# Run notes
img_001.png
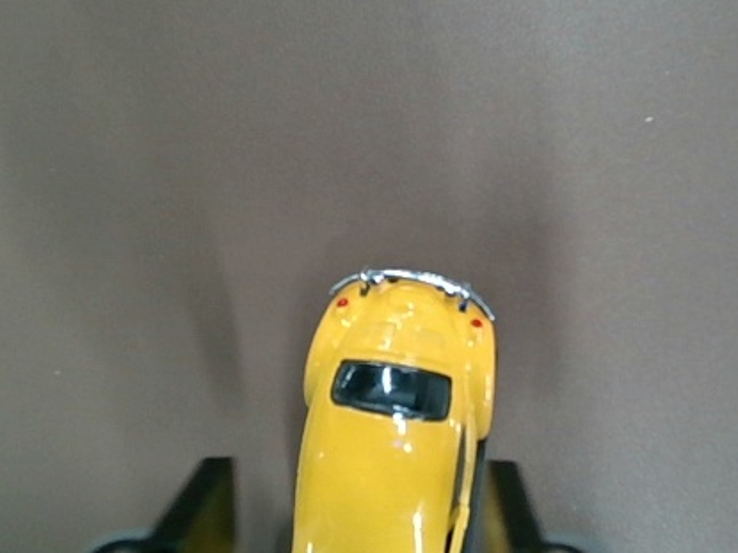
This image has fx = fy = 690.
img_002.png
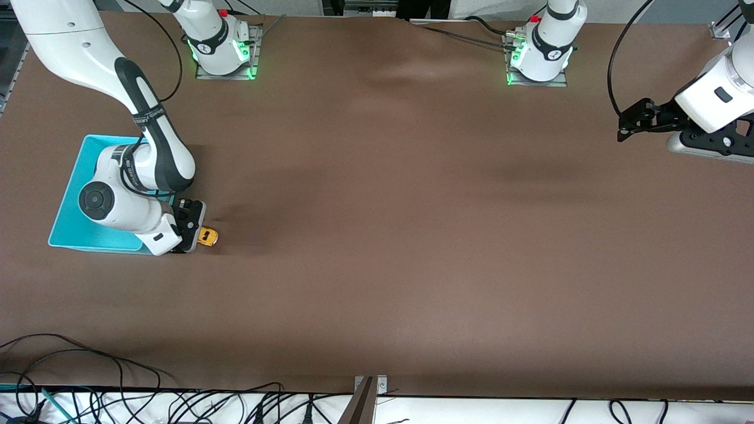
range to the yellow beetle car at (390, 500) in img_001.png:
14.8 centimetres
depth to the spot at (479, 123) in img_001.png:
16.8 centimetres
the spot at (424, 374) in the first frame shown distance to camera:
15.0 centimetres
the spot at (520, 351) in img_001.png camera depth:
17.4 centimetres
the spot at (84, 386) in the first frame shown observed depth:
19.6 centimetres
